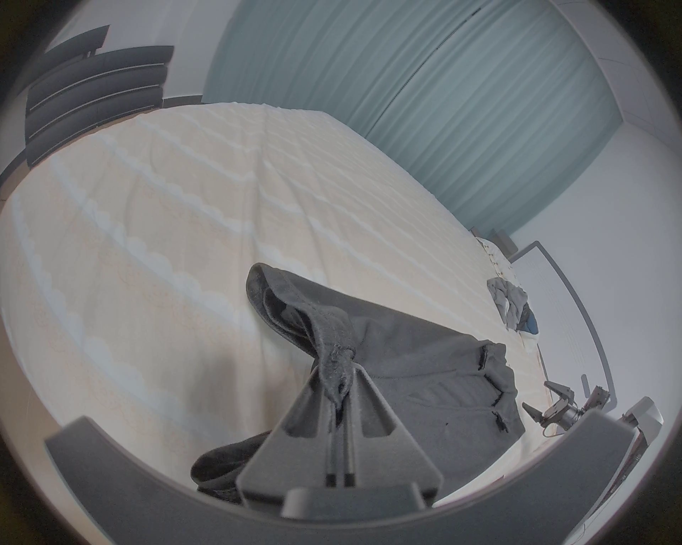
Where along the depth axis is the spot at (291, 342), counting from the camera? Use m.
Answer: ~0.126 meters
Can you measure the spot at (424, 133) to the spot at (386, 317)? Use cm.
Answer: ~150.6 centimeters
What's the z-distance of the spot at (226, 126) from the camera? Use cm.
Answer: ~24.7 centimeters
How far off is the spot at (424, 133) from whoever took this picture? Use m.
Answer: ~1.081 meters
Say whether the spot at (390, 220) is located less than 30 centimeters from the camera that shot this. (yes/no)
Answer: No
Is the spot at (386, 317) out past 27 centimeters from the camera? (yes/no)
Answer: No
